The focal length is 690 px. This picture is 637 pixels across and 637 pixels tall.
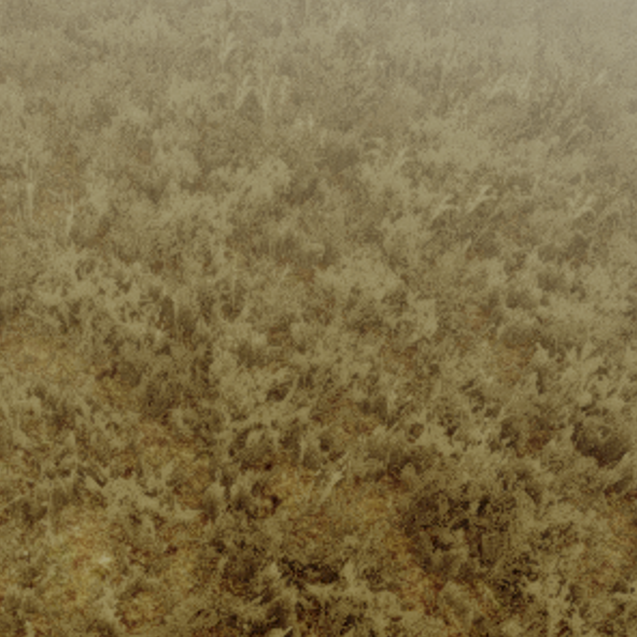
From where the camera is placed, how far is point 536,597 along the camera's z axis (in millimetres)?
3739

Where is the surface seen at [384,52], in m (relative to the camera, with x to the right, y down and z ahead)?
(0.76, -3.11, 8.98)

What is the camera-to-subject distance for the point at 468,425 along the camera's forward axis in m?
4.81

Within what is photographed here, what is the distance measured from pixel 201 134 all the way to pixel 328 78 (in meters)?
1.52

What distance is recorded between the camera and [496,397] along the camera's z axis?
16.5 feet

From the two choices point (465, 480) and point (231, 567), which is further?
point (465, 480)

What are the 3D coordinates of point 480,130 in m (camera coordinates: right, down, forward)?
(1.64, -1.85, 7.53)

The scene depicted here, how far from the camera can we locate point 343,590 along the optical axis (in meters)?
3.52

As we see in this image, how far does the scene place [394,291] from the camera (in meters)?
5.73

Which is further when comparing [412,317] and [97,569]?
[412,317]

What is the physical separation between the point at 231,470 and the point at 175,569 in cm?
70

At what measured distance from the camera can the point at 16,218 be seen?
5.33 metres

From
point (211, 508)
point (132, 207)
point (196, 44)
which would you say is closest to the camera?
point (211, 508)

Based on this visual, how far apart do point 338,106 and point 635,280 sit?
3.46 meters

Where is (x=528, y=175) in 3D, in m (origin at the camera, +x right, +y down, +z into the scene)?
(2.19, -1.43, 7.71)

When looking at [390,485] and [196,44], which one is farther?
[196,44]

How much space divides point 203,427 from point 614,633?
2774mm

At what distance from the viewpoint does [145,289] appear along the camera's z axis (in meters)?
5.07

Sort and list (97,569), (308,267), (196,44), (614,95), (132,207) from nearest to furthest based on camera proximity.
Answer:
(97,569)
(132,207)
(308,267)
(196,44)
(614,95)

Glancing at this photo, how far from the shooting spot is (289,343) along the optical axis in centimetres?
540

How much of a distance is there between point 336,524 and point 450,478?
2.57 feet

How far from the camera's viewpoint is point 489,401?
200 inches

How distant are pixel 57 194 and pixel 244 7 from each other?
364cm
